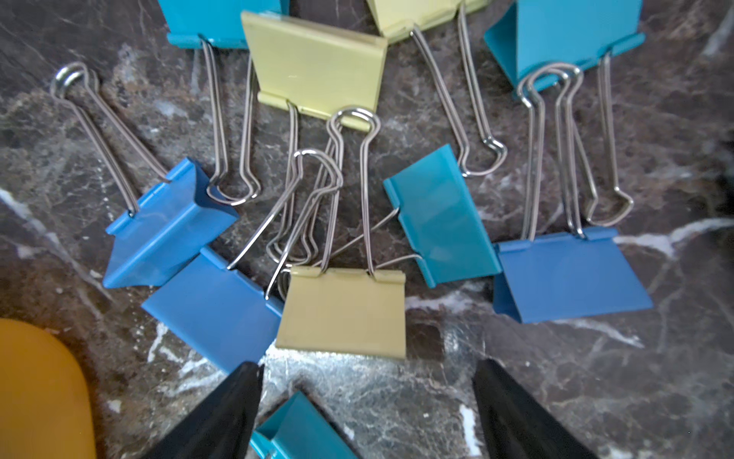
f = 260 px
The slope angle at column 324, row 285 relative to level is 36°.
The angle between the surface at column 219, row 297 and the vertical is 54°.
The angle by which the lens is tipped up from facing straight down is 4°.
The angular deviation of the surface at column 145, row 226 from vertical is 50°.
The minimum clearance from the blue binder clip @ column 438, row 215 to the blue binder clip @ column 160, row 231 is 6.7 cm.
